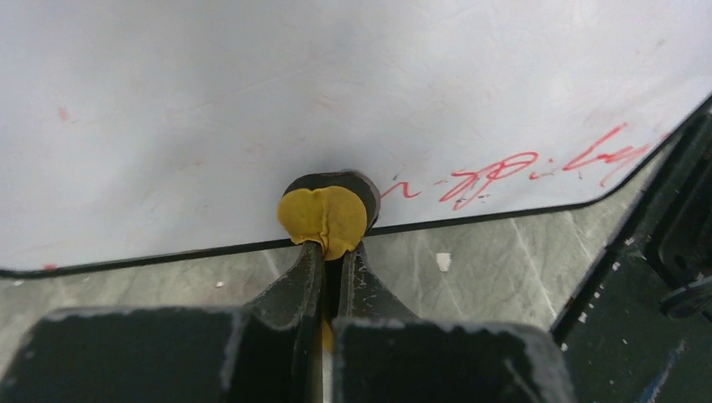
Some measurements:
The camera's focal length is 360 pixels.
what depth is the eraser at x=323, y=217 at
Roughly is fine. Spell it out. thirteen centimetres
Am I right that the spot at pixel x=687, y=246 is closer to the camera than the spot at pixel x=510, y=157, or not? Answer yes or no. no
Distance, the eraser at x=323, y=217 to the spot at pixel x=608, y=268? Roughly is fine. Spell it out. eighteen centimetres
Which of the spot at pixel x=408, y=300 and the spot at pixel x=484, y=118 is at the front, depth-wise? the spot at pixel x=484, y=118
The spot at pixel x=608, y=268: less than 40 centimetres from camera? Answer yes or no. yes
